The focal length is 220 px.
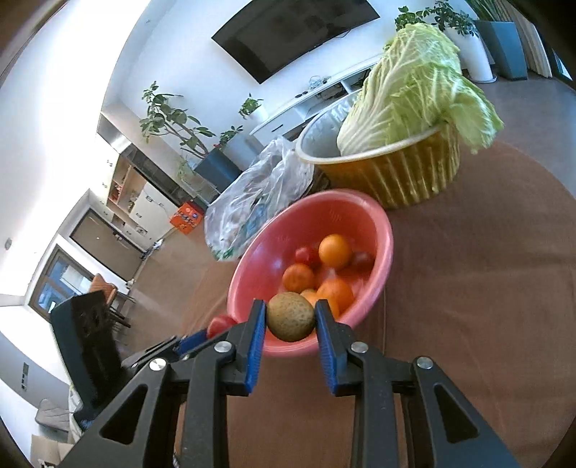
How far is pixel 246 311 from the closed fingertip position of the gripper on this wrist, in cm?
12.5

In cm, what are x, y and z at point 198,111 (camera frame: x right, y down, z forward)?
(-102.9, -158.3, 201.7)

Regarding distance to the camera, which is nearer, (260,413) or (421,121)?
(421,121)

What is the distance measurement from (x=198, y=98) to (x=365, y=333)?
2.67m

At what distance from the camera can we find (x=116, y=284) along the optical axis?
359.8cm

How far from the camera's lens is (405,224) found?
0.740ft

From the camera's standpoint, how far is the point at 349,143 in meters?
0.23

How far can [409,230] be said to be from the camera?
0.22m

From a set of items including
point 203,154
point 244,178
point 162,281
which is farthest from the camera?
point 162,281

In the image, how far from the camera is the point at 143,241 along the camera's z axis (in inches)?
169.21

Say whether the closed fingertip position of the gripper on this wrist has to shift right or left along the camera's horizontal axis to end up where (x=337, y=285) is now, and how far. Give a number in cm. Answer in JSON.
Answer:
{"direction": "right", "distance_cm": 4.2}

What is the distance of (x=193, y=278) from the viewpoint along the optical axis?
6.199 feet

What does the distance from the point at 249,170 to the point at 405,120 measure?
0.33 metres

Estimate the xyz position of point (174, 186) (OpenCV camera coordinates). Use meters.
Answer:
(-1.680, -0.928, 2.842)

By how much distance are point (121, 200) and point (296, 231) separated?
4.82 metres

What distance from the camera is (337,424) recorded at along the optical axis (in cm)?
14.4

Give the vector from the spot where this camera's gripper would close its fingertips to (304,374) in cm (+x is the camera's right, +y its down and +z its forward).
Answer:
(1.4, 9.0, 6.8)

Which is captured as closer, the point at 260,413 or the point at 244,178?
the point at 260,413

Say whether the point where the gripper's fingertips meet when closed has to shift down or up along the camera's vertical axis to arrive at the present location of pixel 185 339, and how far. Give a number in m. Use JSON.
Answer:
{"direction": "down", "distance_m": 0.049}

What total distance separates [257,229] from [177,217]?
2801 mm

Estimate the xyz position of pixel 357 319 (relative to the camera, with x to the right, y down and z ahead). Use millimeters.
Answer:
(47, 48, 142)

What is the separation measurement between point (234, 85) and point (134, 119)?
5.355 ft

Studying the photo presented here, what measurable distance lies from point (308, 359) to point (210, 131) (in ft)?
8.74

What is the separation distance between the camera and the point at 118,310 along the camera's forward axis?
3.27m

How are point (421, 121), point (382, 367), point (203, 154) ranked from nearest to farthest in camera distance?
point (382, 367)
point (421, 121)
point (203, 154)

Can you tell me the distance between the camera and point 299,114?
1.71 metres
